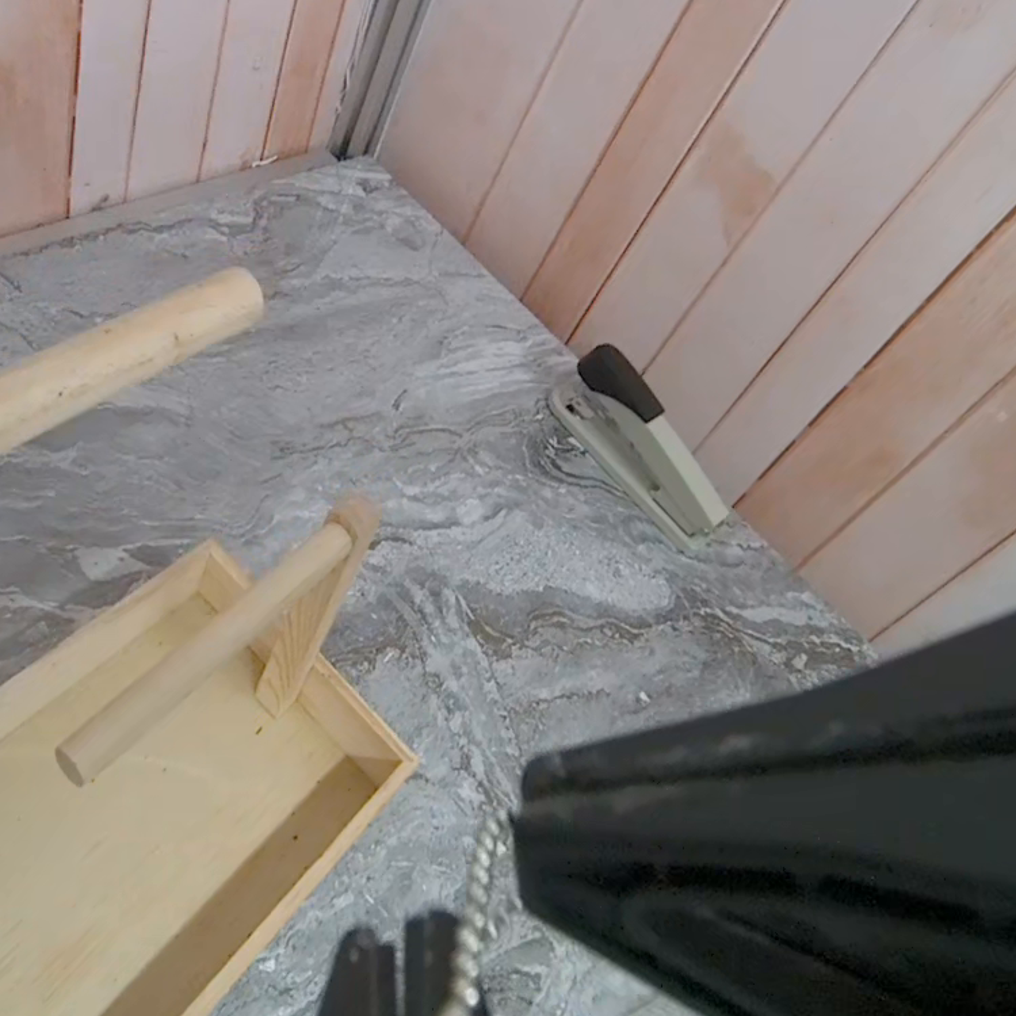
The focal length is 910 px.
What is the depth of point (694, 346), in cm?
70.7
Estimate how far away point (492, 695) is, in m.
0.512
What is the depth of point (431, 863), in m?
0.444
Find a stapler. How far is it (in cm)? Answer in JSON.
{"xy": [607, 405], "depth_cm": 65.4}
